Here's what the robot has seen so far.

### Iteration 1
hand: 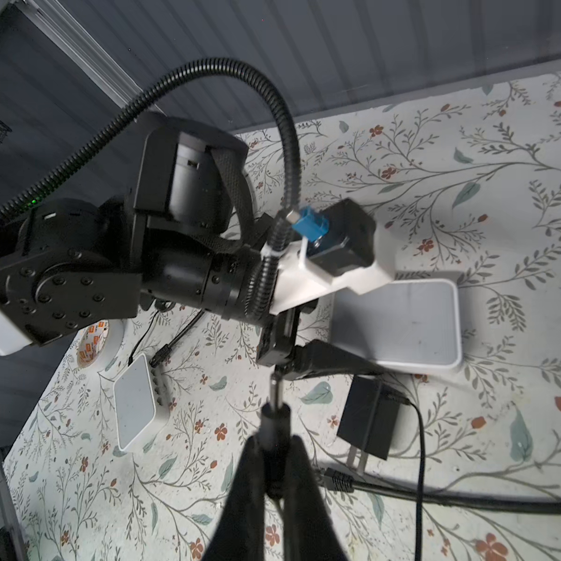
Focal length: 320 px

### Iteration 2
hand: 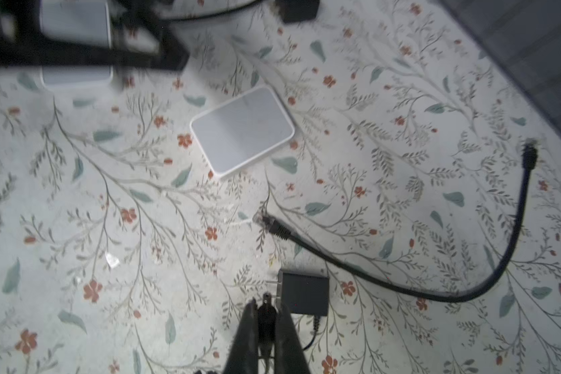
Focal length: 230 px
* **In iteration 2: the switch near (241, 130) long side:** 11cm
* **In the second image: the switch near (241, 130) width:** 7cm
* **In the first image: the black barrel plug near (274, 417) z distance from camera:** 8cm
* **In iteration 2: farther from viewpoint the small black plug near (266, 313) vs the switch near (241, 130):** the switch
